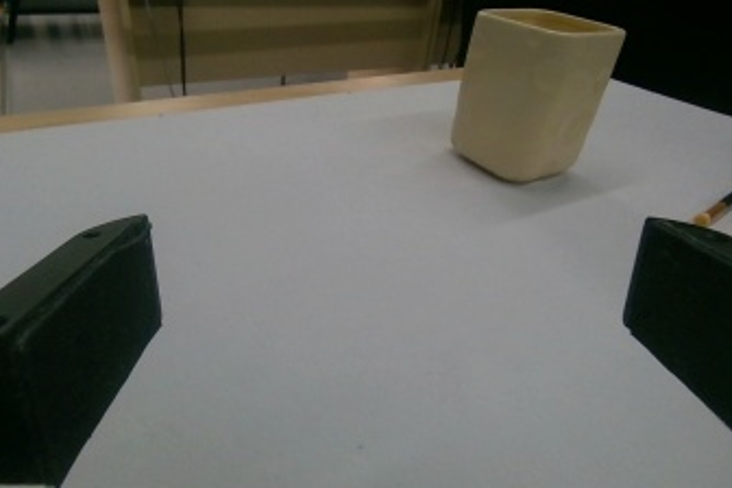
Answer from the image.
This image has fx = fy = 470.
- Could you tell me the width of the cup? Round it.
- Measured across, the cup comes to 0.10 meters.
- I need to know which is nearer the camera, the brush or the cup.
- Measured from the camera, the closer of the brush and the cup is the cup.
